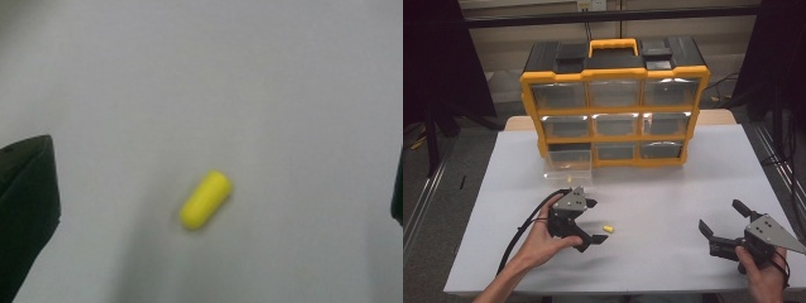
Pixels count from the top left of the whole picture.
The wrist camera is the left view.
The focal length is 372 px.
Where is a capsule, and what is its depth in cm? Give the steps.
Pixel: (205, 201)
Endpoints: (184, 227), (224, 176)
Span in pixels = √((224 − 184)² + (227 − 176)²) = 65 px
Actual span ≈ 2.6 cm
Depth = focal length × actual span ÷ span in pixels = 372 × 2.6 ÷ 65 = 14.9 cm
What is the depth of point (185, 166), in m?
0.169
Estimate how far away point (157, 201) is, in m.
0.159
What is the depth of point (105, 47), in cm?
21.1
